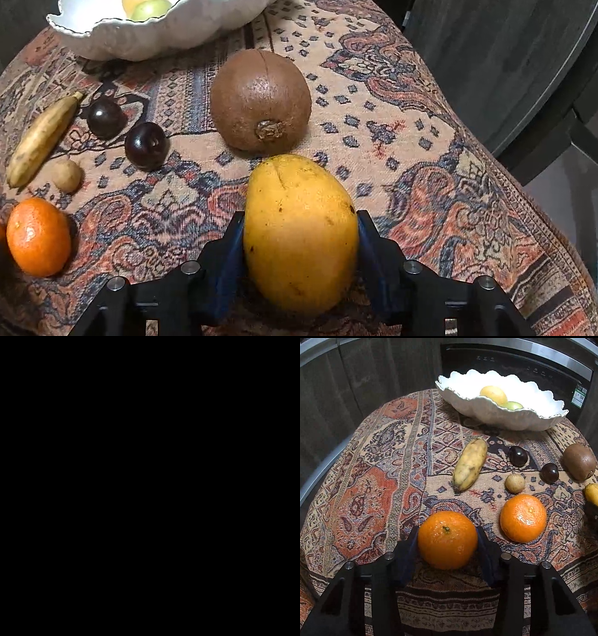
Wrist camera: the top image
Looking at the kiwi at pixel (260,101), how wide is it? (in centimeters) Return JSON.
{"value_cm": 5.5}

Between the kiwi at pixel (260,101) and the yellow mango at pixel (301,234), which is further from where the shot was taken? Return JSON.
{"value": "kiwi"}

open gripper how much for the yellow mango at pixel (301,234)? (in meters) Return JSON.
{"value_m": 0.045}

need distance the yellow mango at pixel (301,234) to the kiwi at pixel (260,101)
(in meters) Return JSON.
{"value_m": 0.066}

